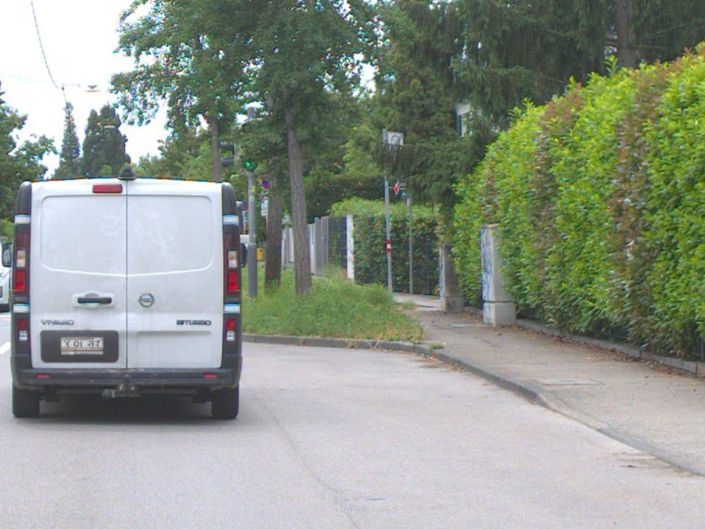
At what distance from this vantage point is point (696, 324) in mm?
26103

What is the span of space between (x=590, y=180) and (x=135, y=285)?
12.0 meters

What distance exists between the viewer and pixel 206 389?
20173 millimetres

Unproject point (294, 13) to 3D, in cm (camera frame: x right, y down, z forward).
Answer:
(-82, -353, 3754)

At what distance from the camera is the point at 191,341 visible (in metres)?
20.2

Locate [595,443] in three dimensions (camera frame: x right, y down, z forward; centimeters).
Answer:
(185, 136, 2031)

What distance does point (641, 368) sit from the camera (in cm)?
2803

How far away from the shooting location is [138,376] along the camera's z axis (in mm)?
20203

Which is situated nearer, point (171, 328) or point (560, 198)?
point (171, 328)

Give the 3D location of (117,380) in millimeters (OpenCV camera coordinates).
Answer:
(-1785, 876, 20084)

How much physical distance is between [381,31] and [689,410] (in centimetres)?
1568

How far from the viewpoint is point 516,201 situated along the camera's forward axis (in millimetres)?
38681

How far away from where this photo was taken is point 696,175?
25789 mm

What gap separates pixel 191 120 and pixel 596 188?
3262 cm

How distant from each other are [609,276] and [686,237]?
4332 mm

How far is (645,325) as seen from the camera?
28024mm

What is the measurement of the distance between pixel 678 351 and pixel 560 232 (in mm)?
6671

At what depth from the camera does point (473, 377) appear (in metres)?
28.4

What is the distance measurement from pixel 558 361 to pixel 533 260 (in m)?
6.57
